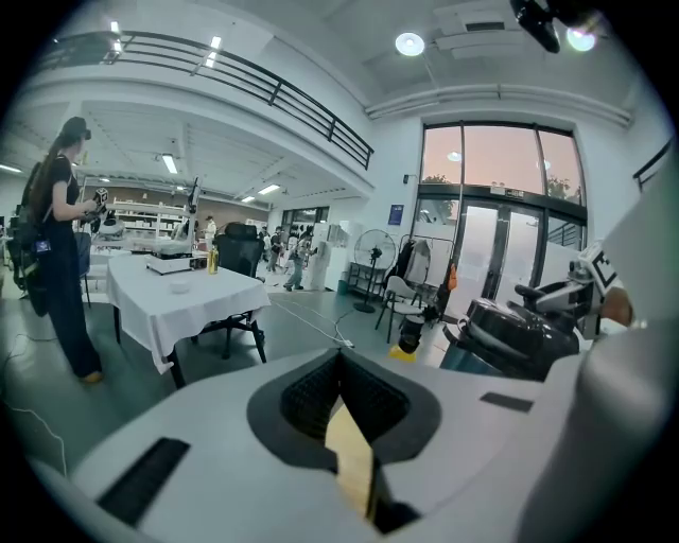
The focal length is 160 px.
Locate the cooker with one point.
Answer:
[521, 333]

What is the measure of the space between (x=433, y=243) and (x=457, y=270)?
28.47 inches

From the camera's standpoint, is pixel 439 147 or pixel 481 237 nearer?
pixel 481 237

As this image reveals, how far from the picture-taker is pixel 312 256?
13.923 ft

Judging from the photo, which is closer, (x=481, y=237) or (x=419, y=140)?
(x=481, y=237)

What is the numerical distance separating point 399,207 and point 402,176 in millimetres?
729

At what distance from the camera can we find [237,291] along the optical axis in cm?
69.8

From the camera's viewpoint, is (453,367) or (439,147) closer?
(453,367)

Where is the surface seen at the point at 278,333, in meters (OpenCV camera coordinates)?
(-0.646, 0.685, 1.635)

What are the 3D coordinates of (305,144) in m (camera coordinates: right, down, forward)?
(-0.523, -2.039, 2.165)

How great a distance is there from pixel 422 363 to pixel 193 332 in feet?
6.498

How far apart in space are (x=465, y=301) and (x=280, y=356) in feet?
10.574

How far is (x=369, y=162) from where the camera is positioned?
3.625 meters

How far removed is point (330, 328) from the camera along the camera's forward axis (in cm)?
198.7

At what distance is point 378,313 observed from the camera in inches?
109.93

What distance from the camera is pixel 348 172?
2.964 m

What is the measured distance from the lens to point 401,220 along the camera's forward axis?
3.144 meters

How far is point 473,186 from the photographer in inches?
91.68
